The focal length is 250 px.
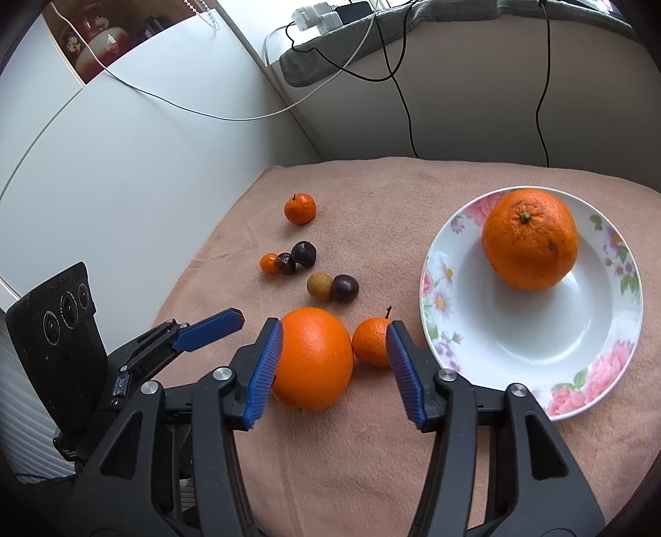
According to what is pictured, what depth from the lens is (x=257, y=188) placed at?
452 mm

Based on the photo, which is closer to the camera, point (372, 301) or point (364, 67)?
point (372, 301)

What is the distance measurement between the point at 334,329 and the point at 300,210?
0.185 m

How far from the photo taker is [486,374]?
12.1 centimetres

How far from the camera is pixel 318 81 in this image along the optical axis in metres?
0.399

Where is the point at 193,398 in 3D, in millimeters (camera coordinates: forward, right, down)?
(61, -43, 42)

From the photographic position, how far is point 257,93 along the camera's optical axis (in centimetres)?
42.9

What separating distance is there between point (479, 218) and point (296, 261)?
184 mm

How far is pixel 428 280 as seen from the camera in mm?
167

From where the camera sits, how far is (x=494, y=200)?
0.175m

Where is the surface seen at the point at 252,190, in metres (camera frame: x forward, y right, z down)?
(0.460, -0.154, -0.136)

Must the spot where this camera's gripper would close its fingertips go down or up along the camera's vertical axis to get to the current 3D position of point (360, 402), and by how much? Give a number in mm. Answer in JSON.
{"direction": "down", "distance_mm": 66}

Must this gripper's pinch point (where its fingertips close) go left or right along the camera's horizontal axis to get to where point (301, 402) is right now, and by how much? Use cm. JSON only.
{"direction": "left", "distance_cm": 2.0}

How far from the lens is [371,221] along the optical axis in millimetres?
269

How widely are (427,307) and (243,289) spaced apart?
0.227 m

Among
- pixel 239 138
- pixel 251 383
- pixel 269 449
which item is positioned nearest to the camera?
pixel 251 383

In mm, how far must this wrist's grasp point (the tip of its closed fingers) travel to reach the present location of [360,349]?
46

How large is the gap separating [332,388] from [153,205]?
0.383m

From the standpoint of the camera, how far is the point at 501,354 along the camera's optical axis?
132mm

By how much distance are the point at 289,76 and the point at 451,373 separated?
1.757 ft

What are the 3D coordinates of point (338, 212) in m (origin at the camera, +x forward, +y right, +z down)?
(0.300, 0.008, -0.058)

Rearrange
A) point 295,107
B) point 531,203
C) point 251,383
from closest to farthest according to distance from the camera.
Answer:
point 251,383 → point 531,203 → point 295,107

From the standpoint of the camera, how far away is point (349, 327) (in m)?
0.209

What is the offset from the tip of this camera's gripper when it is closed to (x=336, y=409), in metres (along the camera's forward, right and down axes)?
(0.039, 0.002, 0.075)

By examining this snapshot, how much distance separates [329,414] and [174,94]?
50.0 cm

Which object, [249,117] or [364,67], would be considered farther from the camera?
[249,117]

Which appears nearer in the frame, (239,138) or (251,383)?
(251,383)
